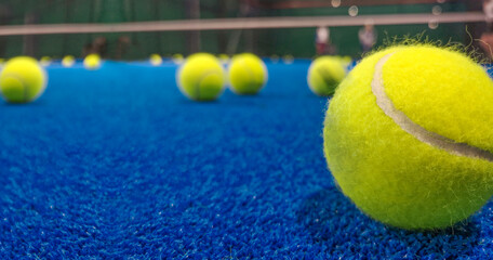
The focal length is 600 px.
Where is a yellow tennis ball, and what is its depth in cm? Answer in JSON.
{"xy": [201, 77], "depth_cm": 80.2}
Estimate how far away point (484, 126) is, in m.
0.41
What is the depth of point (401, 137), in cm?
41.0
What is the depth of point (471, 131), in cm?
40.4
